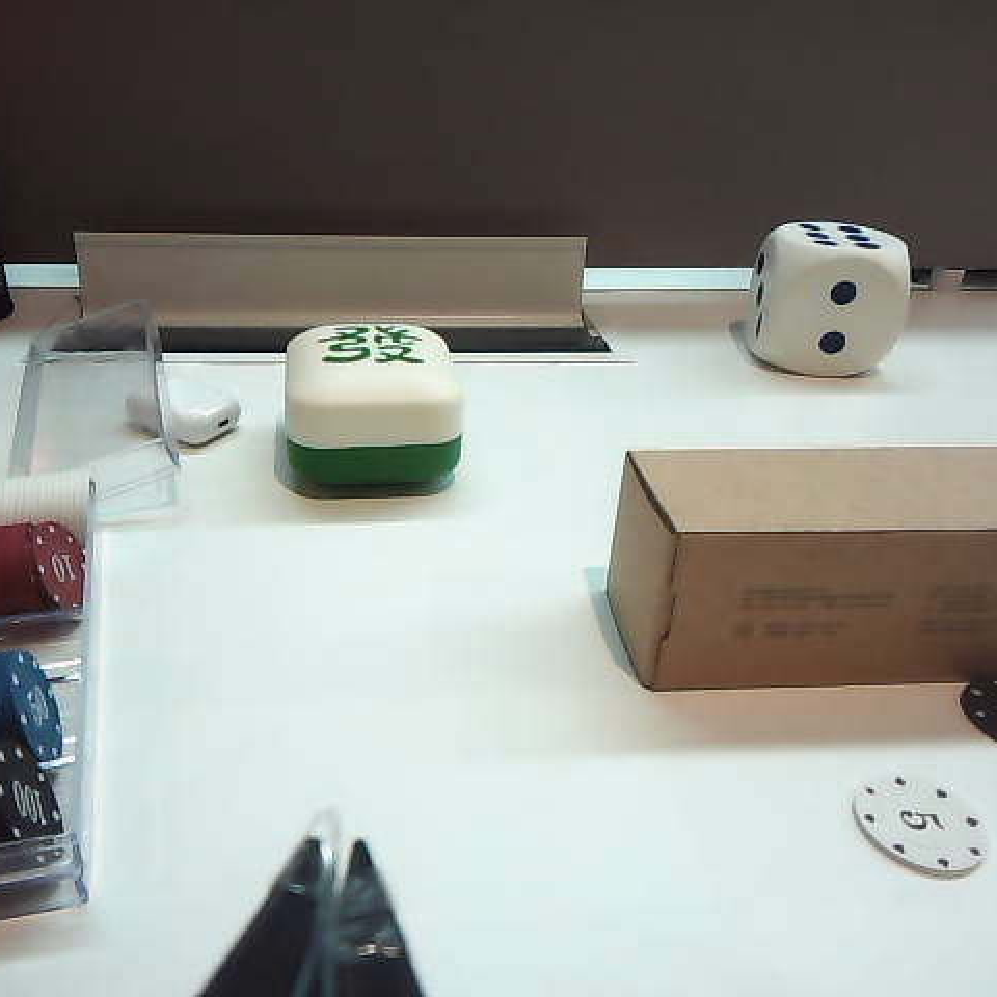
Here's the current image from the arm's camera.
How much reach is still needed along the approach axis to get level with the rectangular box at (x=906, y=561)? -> 21.1 centimetres
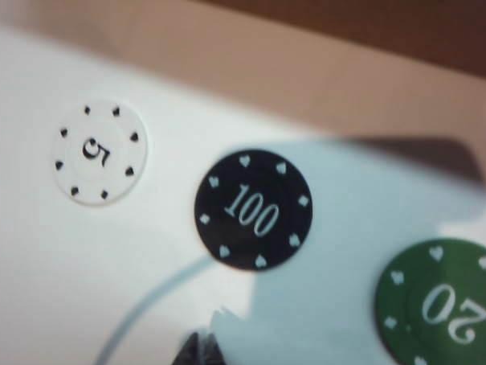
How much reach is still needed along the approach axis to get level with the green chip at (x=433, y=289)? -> 1.1 centimetres
